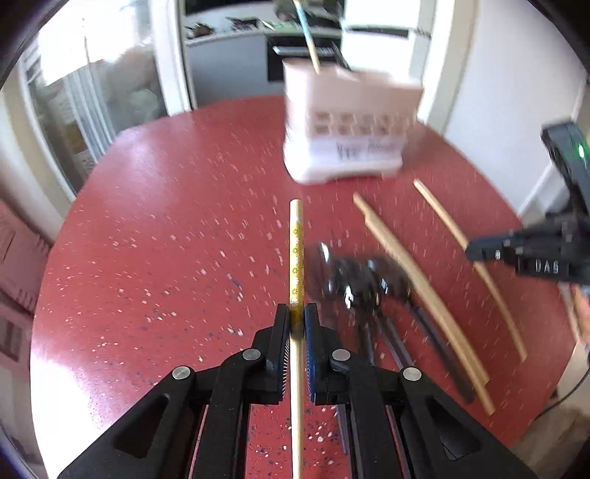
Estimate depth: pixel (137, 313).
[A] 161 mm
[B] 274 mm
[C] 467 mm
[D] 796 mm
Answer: [A] 161 mm
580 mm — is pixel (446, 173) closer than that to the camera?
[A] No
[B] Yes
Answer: [B] Yes
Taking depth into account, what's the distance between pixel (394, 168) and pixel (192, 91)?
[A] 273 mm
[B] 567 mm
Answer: [B] 567 mm
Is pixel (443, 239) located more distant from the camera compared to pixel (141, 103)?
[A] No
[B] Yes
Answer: [A] No
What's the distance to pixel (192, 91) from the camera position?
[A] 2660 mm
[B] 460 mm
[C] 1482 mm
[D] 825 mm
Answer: [B] 460 mm
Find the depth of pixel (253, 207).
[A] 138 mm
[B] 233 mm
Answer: [B] 233 mm
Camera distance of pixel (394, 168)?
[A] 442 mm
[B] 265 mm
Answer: [B] 265 mm
